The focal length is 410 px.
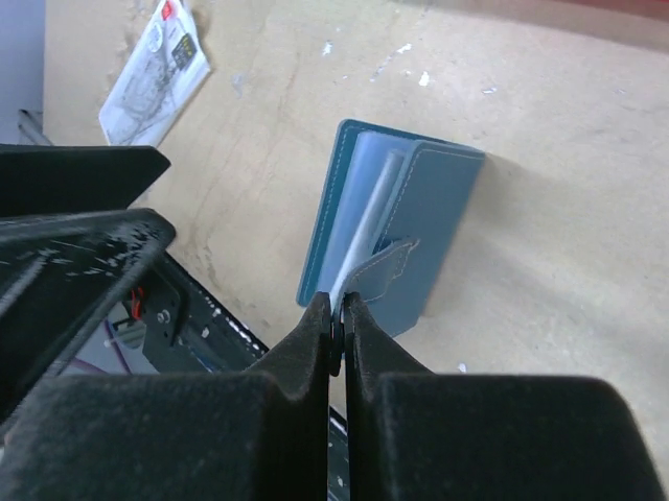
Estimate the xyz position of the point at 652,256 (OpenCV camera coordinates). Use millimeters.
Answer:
(136, 0, 177)

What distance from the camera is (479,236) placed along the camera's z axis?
220 millimetres

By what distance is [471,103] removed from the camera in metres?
0.210

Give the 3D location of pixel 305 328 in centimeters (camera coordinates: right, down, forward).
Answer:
(-0.9, 1.9, 10.5)

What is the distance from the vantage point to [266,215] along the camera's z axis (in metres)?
0.313

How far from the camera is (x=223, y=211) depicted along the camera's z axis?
341mm

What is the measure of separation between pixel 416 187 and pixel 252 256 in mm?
192

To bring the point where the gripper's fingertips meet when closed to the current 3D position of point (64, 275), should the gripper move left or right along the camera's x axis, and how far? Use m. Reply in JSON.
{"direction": "left", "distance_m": 0.080}

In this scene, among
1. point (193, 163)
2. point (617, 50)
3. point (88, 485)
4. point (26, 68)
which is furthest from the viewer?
point (26, 68)

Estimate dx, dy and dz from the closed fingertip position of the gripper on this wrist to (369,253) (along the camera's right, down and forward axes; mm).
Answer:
(13, -17, 20)

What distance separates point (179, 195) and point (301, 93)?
0.547ft

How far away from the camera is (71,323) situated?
0.414 feet

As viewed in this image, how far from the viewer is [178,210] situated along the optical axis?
379mm

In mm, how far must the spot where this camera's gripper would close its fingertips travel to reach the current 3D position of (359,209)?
47

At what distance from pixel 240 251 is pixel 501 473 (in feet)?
1.058

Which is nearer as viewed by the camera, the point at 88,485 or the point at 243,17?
the point at 88,485

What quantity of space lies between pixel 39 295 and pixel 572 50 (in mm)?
226

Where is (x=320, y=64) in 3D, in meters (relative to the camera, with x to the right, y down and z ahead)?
(-0.013, -0.122, 0.259)

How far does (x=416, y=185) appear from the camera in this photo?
0.170 m

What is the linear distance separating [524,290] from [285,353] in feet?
0.532

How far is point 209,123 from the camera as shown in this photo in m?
0.332

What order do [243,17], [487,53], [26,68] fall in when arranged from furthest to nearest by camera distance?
[26,68]
[243,17]
[487,53]

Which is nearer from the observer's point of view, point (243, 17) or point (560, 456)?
point (560, 456)

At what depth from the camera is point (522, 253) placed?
209mm

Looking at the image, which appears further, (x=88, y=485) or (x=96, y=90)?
(x=96, y=90)

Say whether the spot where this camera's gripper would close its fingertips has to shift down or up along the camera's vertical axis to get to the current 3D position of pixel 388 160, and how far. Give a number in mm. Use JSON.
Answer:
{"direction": "up", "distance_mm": 56}

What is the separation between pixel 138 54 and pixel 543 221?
0.364 metres
